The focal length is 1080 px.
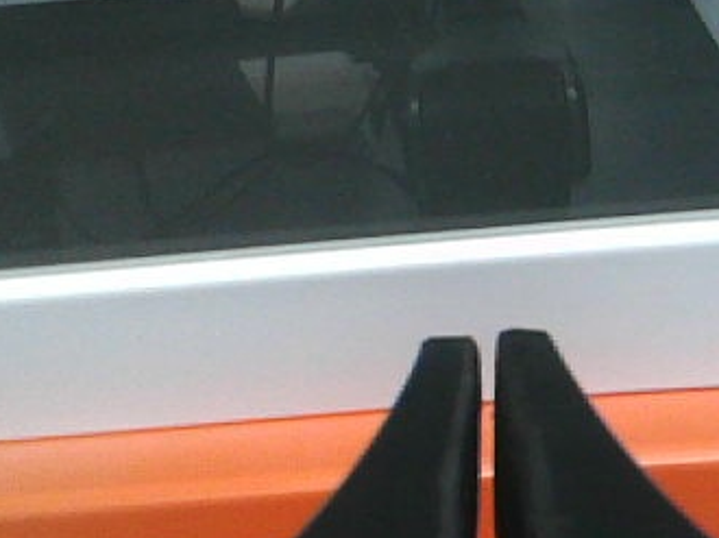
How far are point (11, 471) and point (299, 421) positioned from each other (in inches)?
2.30

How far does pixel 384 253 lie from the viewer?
0.715 feet

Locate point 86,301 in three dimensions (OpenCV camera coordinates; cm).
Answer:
(-5.4, 0.6, 22.7)

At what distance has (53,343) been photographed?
234 mm

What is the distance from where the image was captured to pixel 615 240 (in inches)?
8.25

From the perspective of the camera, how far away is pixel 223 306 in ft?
0.739

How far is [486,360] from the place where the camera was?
0.751ft

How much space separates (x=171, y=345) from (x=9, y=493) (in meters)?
0.042

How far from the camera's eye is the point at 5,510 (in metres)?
0.231

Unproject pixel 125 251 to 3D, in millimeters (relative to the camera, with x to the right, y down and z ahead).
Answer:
(-48, -4, 229)

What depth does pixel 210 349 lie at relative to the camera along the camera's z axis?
231 mm

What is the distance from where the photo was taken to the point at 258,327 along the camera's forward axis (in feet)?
0.746

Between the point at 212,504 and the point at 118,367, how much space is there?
3.5cm

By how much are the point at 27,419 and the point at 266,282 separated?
0.064m

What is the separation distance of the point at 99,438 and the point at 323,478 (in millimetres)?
50

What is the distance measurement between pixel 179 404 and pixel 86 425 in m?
0.022

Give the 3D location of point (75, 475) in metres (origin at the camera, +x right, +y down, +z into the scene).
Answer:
(-0.057, 0.041, 0.233)

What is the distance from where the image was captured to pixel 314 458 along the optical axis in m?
0.227

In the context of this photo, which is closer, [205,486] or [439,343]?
[439,343]
